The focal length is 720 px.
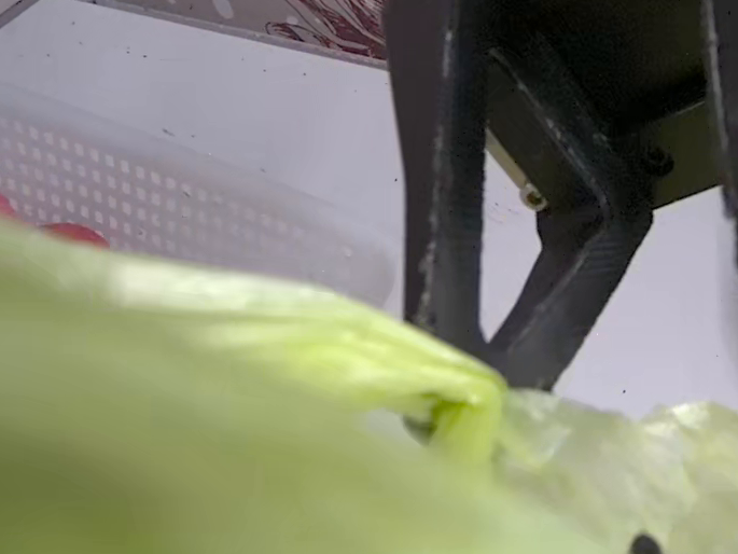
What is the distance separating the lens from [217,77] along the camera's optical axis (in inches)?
27.89

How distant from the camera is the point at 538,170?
0.142 m

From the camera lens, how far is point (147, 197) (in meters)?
0.509

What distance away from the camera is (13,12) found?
0.807m

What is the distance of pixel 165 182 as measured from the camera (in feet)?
1.628

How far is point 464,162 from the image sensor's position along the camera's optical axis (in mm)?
112

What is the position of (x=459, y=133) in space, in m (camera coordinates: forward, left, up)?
(0.112, -0.014, 0.021)

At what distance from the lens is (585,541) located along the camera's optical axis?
71mm

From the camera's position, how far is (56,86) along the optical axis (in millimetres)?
701

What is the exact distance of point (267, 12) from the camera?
81.2cm
